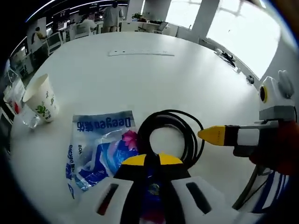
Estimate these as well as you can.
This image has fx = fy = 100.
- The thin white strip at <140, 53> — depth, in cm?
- 33.5 centimeters
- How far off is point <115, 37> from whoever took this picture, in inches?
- 18.2 inches
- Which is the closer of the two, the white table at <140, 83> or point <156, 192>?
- Point <156, 192>
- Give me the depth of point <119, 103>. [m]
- 0.182 meters
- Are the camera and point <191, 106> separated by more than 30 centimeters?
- No
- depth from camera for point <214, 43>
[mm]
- 1698 millimeters
